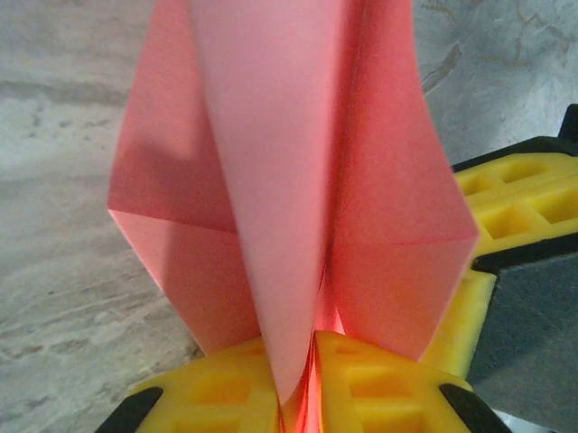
How far apart, point to point, are point (265, 160) and the paper @ (271, 180), in millimetres? Leave out the unit. 4
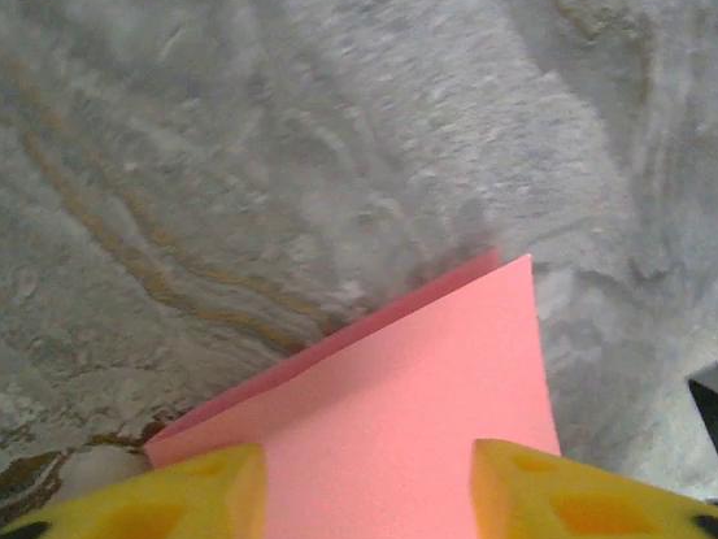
How far apart, point to point, are point (526, 339) and the paper @ (391, 394), in millimetres? Leave out the unit. 57
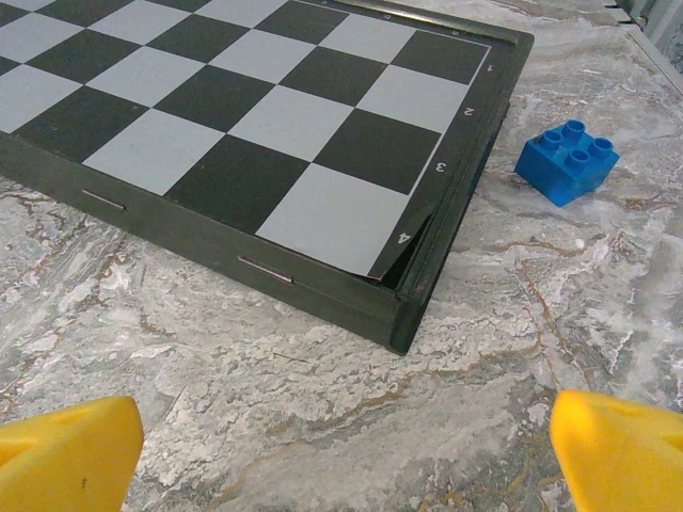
How far apart, point to point, are point (172, 253) and the blue block @ (566, 160), in millimetres? Leave out the unit. 188
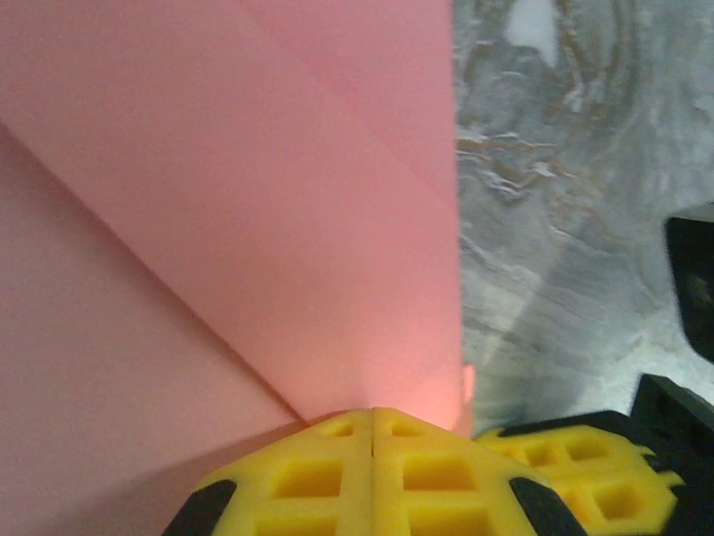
How far apart, point to point, are the paper @ (223, 225) and point (623, 432), in millimetres? Leave out the unit. 120
